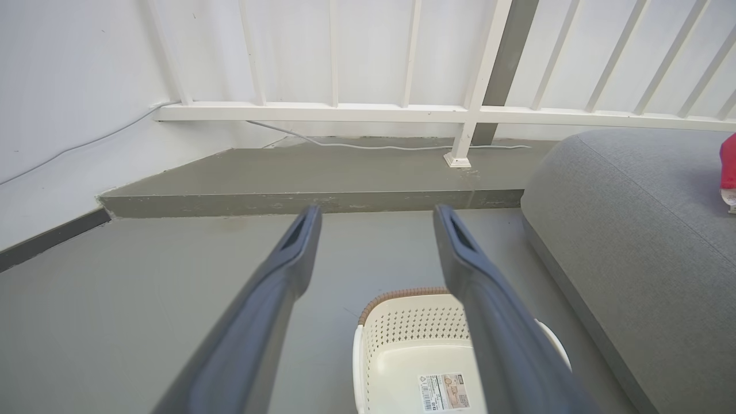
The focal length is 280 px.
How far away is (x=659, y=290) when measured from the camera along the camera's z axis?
376 millimetres

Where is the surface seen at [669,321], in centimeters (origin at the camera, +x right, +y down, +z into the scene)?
(41.6, 17.1, 35.9)

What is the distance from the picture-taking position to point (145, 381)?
1.505 feet

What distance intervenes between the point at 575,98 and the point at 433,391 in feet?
3.729

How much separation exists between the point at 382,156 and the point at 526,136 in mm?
609

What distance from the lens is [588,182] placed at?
1.667ft

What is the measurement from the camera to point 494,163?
0.925 m

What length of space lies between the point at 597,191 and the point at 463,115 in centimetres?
40.6

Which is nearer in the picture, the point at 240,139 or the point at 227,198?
the point at 227,198

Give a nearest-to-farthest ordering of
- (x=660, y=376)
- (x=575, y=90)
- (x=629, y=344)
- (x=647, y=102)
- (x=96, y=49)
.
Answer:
1. (x=660, y=376)
2. (x=629, y=344)
3. (x=96, y=49)
4. (x=647, y=102)
5. (x=575, y=90)

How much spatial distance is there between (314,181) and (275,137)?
274 mm

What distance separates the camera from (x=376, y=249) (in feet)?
2.342

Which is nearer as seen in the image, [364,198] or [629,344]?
[629,344]

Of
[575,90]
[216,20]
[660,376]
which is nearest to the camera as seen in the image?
[660,376]

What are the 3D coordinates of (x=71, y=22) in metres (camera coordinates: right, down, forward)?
(-0.572, -0.339, 0.499)

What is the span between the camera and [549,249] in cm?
59.3

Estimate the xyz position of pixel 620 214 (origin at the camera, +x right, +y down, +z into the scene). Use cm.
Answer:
(41.4, 2.8, 44.3)

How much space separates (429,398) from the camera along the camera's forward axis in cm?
46.5

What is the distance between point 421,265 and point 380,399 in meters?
0.304

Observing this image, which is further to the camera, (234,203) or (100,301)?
(234,203)

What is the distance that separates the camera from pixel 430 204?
2.681ft

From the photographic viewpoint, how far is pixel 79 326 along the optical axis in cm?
51.7

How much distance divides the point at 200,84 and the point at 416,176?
654 mm
